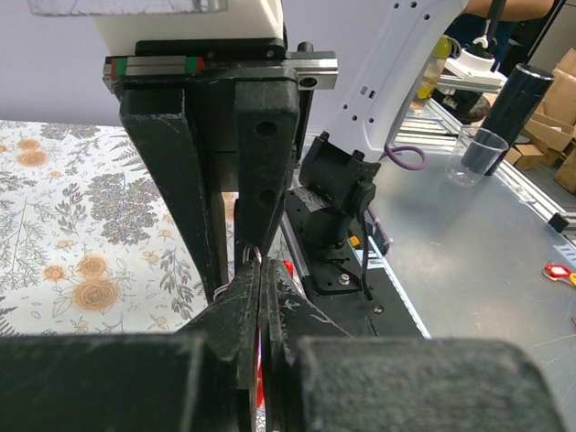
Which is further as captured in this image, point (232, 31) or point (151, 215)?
point (151, 215)

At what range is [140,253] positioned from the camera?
465 mm

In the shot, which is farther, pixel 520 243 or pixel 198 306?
pixel 520 243

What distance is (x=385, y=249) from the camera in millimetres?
566

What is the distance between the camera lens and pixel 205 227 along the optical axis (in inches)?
6.23

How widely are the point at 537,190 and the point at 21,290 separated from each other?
0.917 meters

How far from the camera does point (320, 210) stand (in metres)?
0.498

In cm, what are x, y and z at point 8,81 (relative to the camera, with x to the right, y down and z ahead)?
(-44.8, -21.6, 60.7)

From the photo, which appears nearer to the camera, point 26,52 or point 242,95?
point 242,95

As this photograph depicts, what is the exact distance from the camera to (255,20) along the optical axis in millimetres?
120

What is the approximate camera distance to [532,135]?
325.4cm

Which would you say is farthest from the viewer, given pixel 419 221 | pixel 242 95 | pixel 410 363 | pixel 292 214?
pixel 419 221

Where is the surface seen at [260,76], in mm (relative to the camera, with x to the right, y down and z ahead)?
(-9, -44, 124)

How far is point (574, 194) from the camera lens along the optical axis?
114.58 inches

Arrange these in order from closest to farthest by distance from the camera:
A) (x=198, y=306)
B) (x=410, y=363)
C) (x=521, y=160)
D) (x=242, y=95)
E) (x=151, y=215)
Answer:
(x=410, y=363) < (x=242, y=95) < (x=198, y=306) < (x=151, y=215) < (x=521, y=160)

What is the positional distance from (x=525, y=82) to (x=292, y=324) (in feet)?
2.626

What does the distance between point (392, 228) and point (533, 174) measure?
297.2 centimetres

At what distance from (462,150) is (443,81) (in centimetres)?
58.3

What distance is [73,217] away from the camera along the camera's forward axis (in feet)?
1.592

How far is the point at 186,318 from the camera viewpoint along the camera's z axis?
16.17 inches

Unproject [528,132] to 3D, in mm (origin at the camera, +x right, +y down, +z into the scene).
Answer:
(1948, -678, 3261)

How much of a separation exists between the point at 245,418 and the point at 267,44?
110 millimetres

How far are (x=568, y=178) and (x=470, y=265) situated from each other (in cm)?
297.7
